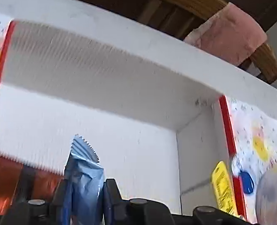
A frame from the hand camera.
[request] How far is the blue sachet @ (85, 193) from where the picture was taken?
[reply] Approx. 139 millimeters
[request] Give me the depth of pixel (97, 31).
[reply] Approx. 507 millimeters
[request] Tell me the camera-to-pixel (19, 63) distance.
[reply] Approx. 336 millimeters
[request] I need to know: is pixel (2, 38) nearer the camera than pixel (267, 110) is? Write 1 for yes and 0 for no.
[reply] 1
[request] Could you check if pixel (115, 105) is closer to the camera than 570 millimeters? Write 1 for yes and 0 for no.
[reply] 1
